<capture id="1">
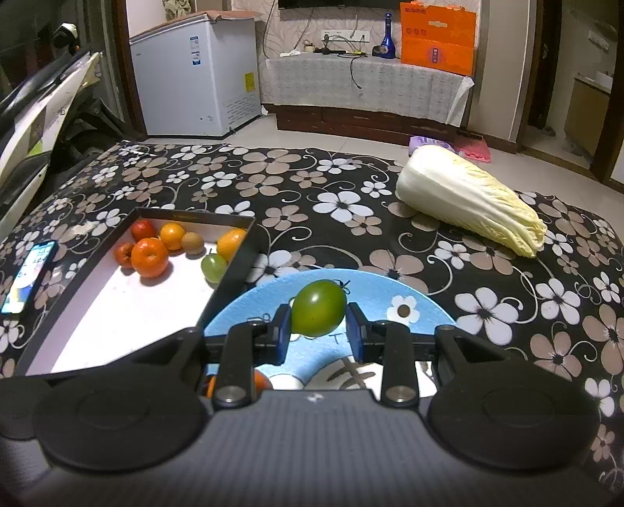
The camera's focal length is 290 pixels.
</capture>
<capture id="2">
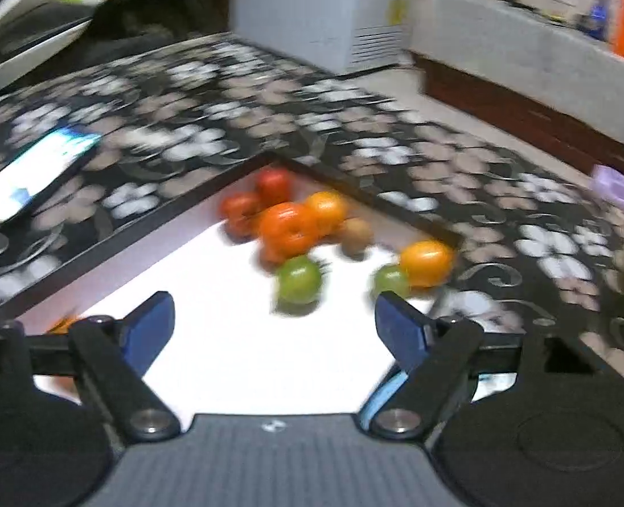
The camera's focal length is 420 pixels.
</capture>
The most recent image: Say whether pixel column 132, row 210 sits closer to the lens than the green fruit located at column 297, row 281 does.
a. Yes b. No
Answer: b
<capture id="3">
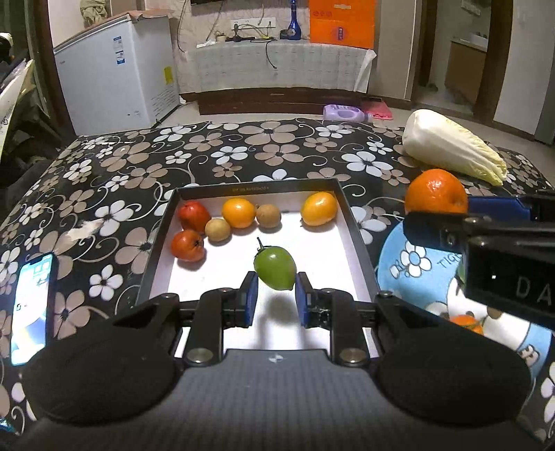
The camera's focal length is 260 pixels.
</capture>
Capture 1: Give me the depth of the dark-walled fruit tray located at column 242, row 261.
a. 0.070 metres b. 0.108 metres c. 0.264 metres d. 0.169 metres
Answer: c
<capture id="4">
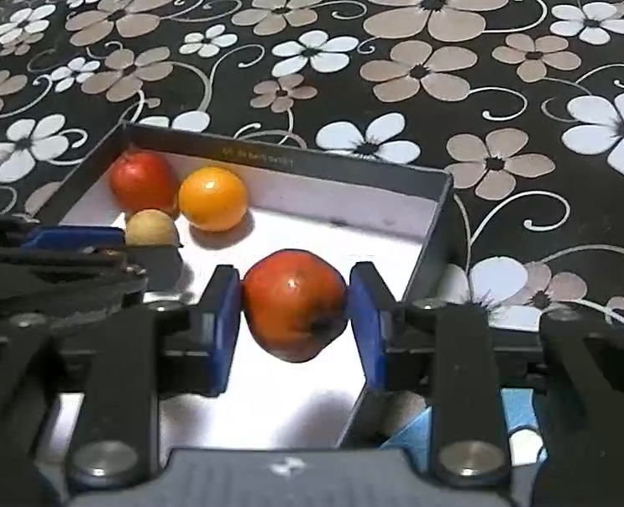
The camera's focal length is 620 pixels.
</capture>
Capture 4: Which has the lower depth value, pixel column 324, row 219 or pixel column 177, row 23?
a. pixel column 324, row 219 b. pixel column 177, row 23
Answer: a
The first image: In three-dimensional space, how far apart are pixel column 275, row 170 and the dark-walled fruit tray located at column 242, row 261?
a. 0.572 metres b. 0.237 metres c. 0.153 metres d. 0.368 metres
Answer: b
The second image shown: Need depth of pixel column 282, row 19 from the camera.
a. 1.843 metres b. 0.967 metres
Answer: a
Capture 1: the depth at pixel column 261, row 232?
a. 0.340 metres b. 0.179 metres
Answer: a
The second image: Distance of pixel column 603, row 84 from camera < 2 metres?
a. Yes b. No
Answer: a
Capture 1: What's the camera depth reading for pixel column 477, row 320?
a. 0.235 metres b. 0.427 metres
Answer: a
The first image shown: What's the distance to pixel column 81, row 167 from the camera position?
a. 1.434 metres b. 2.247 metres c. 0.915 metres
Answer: c
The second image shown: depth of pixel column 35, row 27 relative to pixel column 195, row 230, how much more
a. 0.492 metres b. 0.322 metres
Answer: a
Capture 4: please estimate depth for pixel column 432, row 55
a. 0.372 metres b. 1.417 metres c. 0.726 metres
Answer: a
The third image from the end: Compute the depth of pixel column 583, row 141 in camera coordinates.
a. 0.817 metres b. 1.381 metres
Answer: b
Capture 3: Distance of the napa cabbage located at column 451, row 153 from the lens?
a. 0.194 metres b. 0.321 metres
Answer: b
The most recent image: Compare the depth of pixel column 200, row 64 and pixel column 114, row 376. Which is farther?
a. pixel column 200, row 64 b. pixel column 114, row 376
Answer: a
